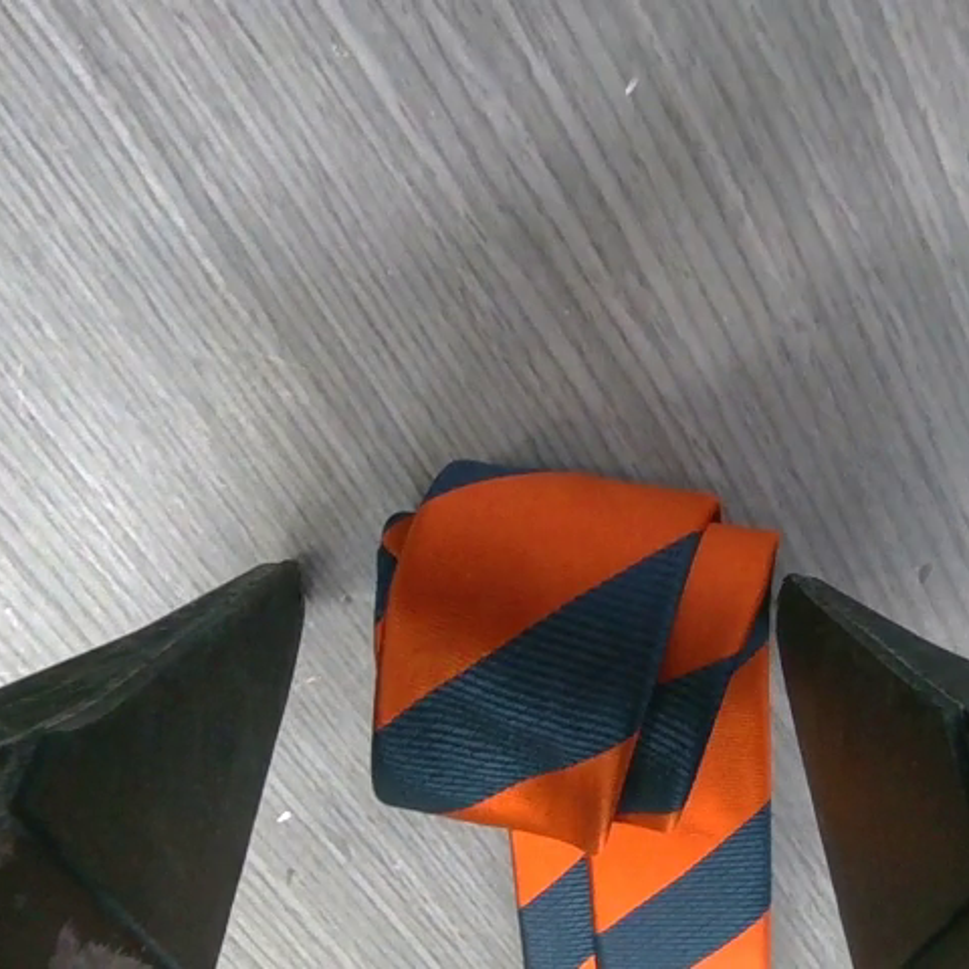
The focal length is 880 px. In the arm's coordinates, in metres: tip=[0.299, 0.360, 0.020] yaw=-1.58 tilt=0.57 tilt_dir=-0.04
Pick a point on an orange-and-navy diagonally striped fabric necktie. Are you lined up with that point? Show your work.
Orange-and-navy diagonally striped fabric necktie: at (572, 705)
Going straight down, the gripper lands at: (532, 585)
Gap right in the picture ≈ 0.006 m
Gap up in the picture ≈ -0.001 m
Picture right, in the arm's axes = (cos(yaw), sin(yaw)) = (cos(-1.58), sin(-1.58)) = (-0.009, -1.000)
Picture up, in the arm's axes = (-sin(yaw), cos(yaw)) = (1.000, -0.009)
Move = gap right × picture right + gap up × picture up = 0.006 × (-0.009, -1.000) + (-0.001) × (1.000, -0.009) = (-0.001, -0.006) m
New position = tip + move = (0.299, 0.360) + (-0.001, -0.006) = (0.298, 0.354) m
Length of the move = √((-0.001)² + (-0.006)²) = 0.006 m
Lined up (within 0.02 m)? 0.006 < 0.02, so yes
